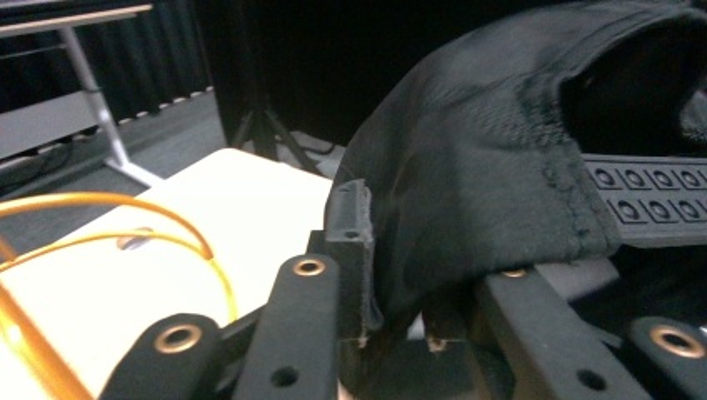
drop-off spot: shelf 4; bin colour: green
1. Compared with the spot at (129, 22), is the black cloth located at (466, 182) closer to the camera?
yes
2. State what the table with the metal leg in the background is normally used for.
It is normally used as a surface to put things on or work at.
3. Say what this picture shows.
It shows a close-up of a robot gripper grasping a piece of black fabric over a light-coloured table.
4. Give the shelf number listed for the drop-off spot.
Shelf 4
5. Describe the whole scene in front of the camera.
A black gripper with brass-coloured joints is holding up dark fabric above a pale, brightly lit tabletop. Yellow-orange cables curve across the left side, and a black perforated strip shows at the right. Behind the table are a grey floor, another table with a metal leg, and dark curtains.
6. What is the distance between the black cloth located at (466, 182) and the spot at (129, 22), measured point to point?
The straight-line distance between the black cloth located at (466, 182) and the spot at (129, 22) is 248.8 cm.
